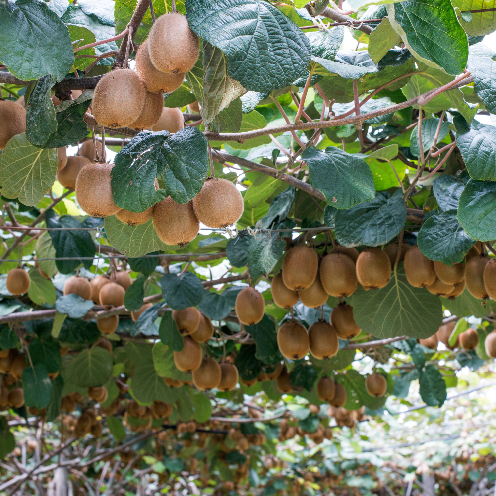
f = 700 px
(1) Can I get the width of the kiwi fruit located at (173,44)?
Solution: 0.05 m
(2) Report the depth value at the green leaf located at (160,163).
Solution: 0.75 m
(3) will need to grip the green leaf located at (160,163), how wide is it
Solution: 0.11 m
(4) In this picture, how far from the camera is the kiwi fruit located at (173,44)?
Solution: 0.69 m
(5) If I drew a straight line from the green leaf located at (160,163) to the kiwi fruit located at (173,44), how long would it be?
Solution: 0.13 m
